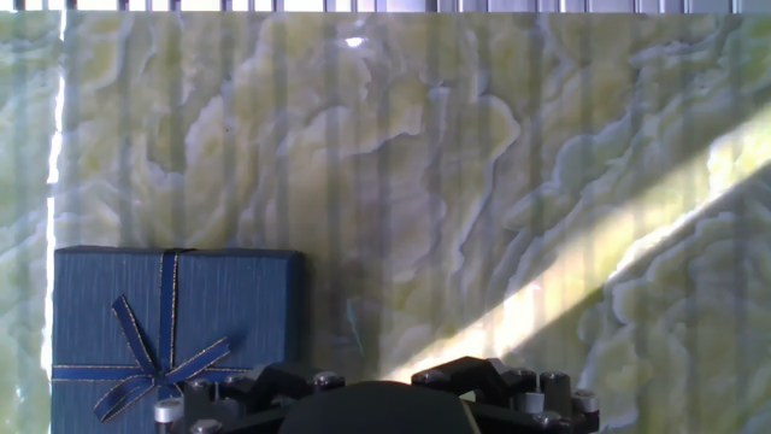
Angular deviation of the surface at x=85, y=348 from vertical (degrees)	89 deg
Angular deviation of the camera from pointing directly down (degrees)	1 deg
